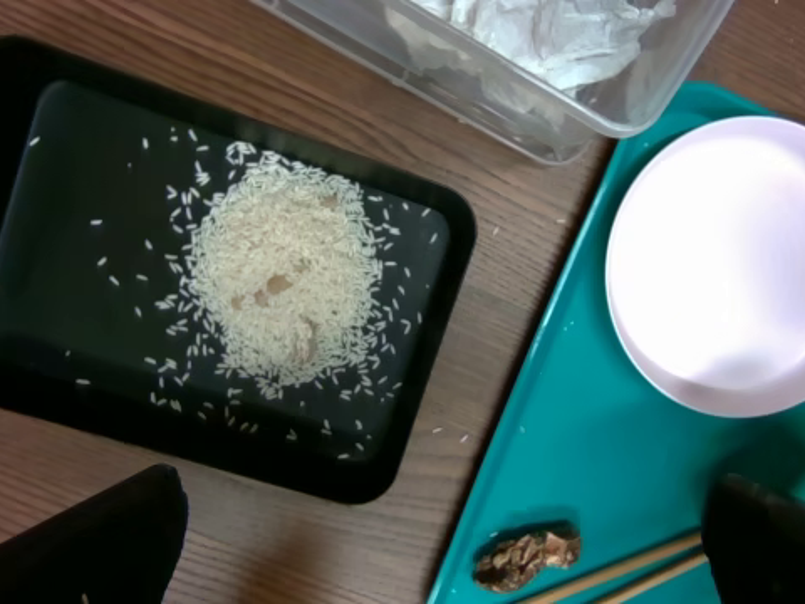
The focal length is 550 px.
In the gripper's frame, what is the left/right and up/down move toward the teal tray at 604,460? right: 10.4 cm; down: 17.8 cm
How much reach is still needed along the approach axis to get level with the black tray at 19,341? 20.2 cm
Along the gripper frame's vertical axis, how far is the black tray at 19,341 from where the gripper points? down: 8.7 cm
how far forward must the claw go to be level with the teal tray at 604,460 20.5 cm
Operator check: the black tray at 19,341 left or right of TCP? left
